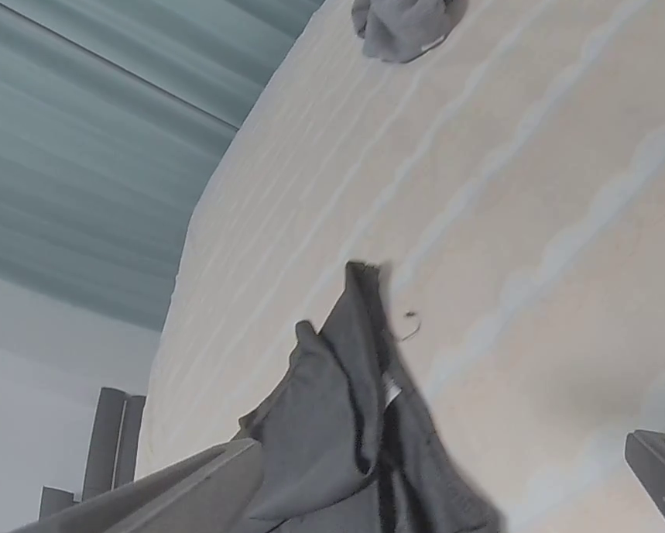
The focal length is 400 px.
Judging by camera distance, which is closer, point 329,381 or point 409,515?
point 409,515

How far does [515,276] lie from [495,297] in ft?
0.047

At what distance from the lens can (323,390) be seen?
10.75 inches

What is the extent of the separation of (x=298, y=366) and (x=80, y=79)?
1745mm

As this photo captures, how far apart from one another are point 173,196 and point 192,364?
1391mm

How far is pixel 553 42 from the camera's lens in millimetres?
193

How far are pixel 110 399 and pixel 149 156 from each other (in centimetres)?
146.7

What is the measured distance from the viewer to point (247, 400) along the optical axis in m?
0.412

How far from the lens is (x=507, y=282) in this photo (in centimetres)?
17.4

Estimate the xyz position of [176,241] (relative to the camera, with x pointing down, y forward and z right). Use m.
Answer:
(-0.123, 2.089, -0.812)

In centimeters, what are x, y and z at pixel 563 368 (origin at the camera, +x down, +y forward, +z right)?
(4.1, 13.5, 8.7)

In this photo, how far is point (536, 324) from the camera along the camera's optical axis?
0.153 m

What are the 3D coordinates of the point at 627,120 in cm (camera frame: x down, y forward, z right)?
(-6.5, 13.8, 12.7)

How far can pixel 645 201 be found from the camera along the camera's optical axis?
0.122m

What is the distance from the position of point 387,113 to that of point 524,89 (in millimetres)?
166

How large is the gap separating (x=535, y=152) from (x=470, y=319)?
0.305 feet

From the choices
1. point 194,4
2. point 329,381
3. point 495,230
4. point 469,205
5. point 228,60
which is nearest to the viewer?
point 495,230

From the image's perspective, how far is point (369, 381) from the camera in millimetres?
224

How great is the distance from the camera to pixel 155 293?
236.6 centimetres

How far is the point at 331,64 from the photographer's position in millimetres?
615

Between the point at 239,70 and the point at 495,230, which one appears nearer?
the point at 495,230

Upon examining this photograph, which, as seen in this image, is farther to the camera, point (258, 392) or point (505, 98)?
point (258, 392)

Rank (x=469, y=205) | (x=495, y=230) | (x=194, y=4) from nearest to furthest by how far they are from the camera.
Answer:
1. (x=495, y=230)
2. (x=469, y=205)
3. (x=194, y=4)
